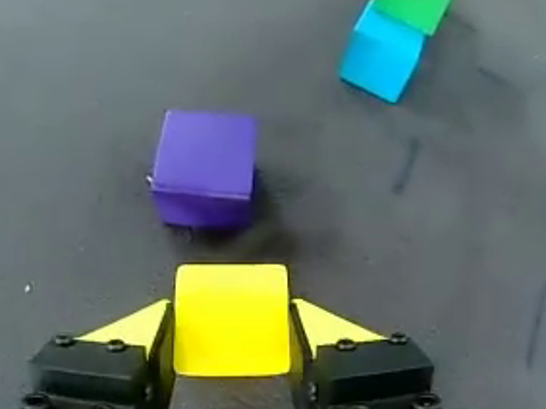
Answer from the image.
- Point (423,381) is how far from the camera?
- 0.073 m
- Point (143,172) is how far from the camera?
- 0.150 m
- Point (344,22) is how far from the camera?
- 0.198 m
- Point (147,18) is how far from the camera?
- 0.187 m
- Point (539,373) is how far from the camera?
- 0.127 m
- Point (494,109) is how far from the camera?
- 0.182 m
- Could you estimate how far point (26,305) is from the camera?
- 0.122 m
